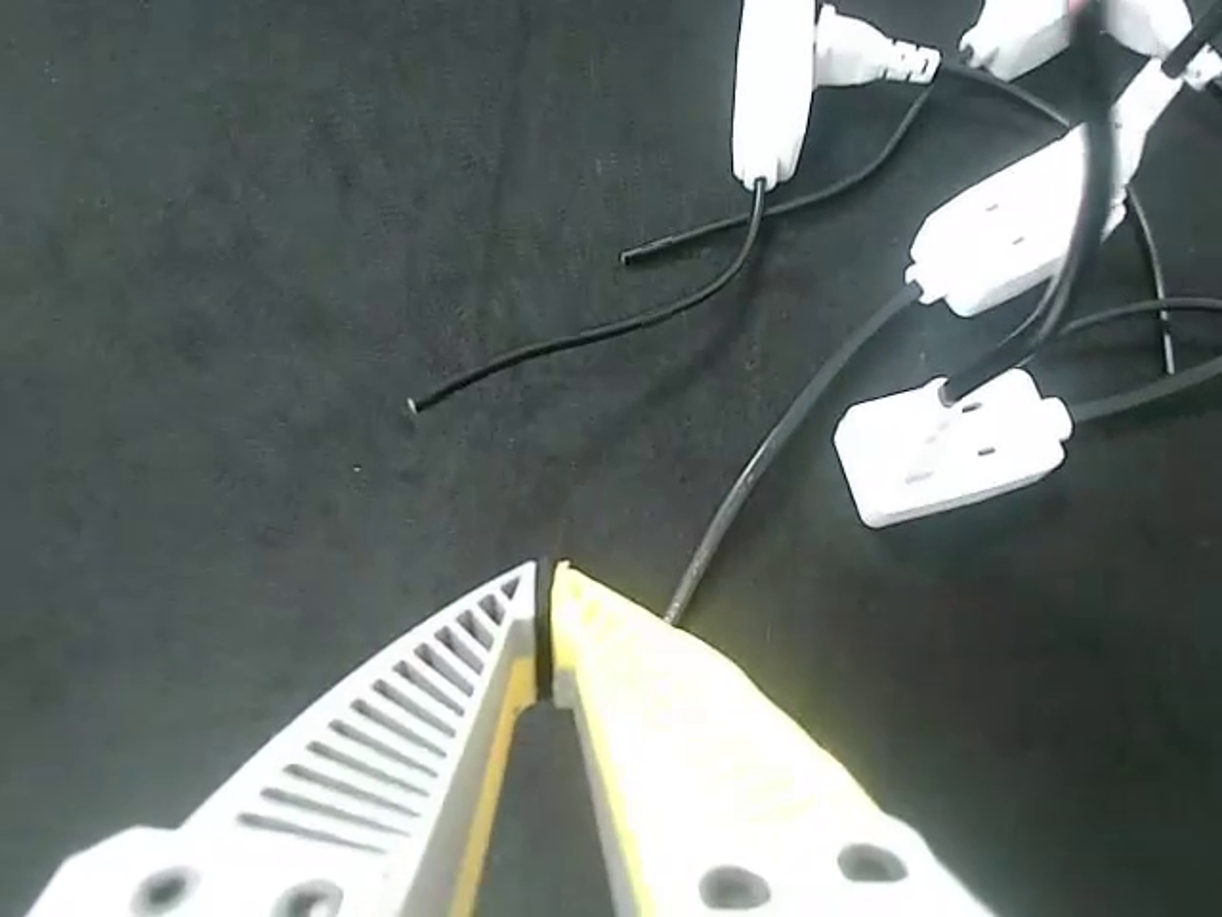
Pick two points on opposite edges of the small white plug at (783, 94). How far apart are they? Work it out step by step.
Actual span ≈ 2.1 cm
Edges: (736, 91), (811, 96)
Apparent span = √((811 - 736)² + (96 - 91)²) = 75 px
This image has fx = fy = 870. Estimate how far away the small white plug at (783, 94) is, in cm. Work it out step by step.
Depth = focal length · actual span / apparent span = 870 · 2.1 / 75 = 24.4 cm
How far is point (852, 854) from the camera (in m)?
0.075
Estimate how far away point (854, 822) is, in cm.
7.8
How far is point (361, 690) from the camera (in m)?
0.098
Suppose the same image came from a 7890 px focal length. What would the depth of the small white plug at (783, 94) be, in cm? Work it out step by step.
Depth = focal length · actual span / apparent span = 7890 · 2.1 / 75 = 220.9 cm
